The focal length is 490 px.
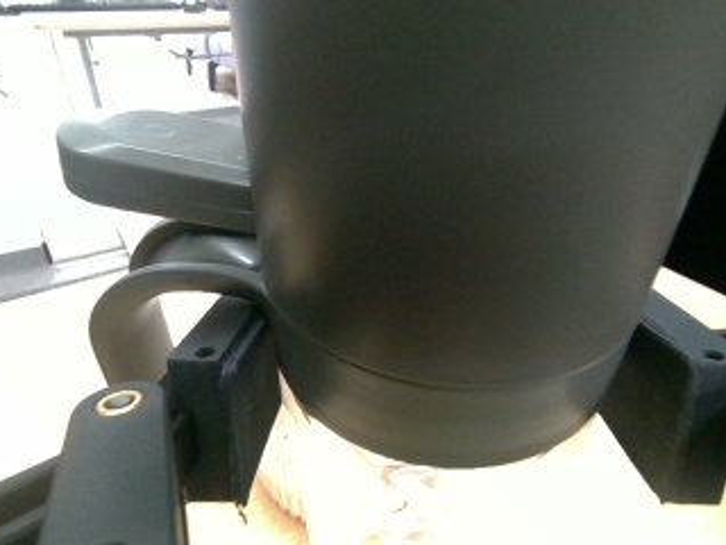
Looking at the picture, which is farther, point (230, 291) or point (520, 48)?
point (230, 291)

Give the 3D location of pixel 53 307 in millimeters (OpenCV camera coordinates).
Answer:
(-264, 30, 436)

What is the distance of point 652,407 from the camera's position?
8.0 cm

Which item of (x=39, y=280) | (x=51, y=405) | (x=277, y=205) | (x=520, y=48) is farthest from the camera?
(x=39, y=280)

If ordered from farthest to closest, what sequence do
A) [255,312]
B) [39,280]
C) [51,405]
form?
[39,280]
[51,405]
[255,312]

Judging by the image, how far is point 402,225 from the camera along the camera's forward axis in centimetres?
5.4

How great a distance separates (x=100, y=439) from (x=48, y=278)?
174.5 centimetres

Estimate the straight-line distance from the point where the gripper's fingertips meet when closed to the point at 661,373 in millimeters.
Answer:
49

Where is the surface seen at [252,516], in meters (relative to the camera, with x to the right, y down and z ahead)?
(-0.061, 0.136, 0.278)

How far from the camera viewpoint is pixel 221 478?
0.256 ft

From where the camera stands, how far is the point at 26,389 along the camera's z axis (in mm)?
357

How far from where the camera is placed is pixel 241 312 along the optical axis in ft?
0.29

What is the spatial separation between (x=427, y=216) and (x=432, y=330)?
0.02 metres

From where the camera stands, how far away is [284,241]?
67 millimetres

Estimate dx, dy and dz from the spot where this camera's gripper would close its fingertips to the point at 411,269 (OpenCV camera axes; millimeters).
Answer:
(-11, -8, -56)

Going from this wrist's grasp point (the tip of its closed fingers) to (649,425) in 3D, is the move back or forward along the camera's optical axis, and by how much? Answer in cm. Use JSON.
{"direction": "back", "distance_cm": 3.2}

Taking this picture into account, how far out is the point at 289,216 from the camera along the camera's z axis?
6.3cm

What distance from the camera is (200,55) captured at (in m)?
3.51

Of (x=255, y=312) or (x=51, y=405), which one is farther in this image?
(x=51, y=405)

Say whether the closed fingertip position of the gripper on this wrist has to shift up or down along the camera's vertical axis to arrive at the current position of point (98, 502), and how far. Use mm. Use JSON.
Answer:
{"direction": "down", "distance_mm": 17}

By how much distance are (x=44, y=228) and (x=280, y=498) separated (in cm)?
182.6

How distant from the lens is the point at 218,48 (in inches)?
133.63

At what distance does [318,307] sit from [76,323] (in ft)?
1.39

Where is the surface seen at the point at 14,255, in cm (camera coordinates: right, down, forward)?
(-111.3, -5.5, 163.8)

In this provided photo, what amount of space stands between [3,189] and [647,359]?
190.1cm

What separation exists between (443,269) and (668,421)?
51mm
